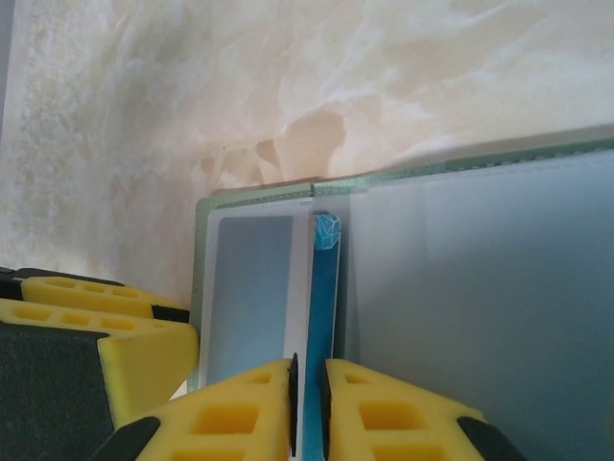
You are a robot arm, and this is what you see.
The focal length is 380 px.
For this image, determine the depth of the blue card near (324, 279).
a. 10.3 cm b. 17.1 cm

a

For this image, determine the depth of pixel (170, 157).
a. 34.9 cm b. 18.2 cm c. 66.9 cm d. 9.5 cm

b

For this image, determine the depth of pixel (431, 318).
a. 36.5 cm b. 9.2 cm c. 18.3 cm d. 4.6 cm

b

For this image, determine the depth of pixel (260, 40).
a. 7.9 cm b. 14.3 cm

b

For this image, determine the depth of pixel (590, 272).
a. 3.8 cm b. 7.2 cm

b

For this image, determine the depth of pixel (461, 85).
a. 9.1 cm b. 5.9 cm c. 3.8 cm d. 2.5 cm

a

